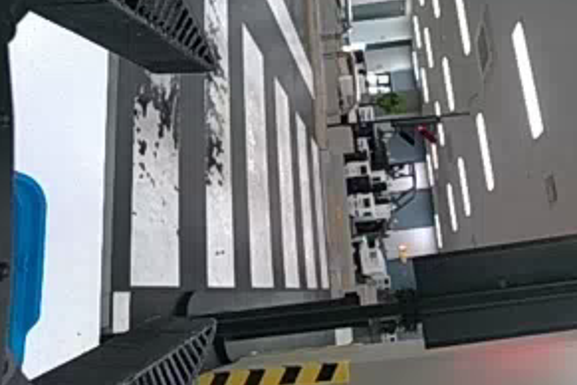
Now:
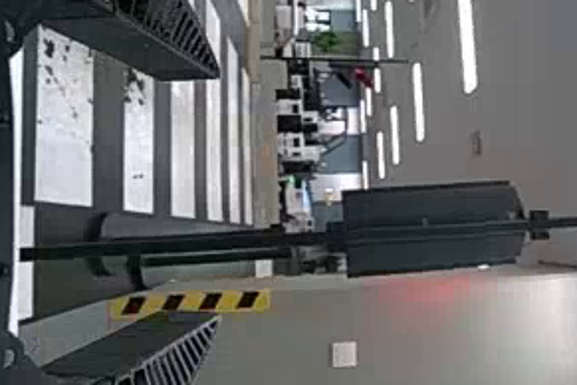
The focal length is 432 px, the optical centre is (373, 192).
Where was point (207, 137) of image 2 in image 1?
[281, 208]
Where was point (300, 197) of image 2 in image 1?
[374, 256]
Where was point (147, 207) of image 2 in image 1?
[229, 281]
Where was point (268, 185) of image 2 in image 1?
[342, 248]
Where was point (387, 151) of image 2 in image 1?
[458, 203]
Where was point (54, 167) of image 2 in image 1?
[146, 253]
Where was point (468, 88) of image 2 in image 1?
[535, 133]
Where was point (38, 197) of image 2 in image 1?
[133, 283]
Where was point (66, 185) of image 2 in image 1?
[157, 269]
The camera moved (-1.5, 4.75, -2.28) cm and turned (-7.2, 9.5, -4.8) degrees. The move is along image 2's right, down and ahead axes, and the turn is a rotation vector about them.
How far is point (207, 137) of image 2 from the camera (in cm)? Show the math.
In image 1: (281, 208)
Lens distortion: small
Without the rotation = (281, 208) rotated by (7.2, -9.5, 4.8) degrees = (203, 142)
Parallax in y = 142 - 137 = 5 px, too small to triangulate
Estimated depth ≈ 408.8 cm
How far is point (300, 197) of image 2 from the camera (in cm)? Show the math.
In image 1: (374, 256)
Lens distortion: small
Without the rotation = (374, 256) rotated by (7.2, -9.5, 4.8) degrees = (299, 199)
Parallax in y = 199 - 197 = 2 px, too small to triangulate
Estimated depth ≈ 962.2 cm
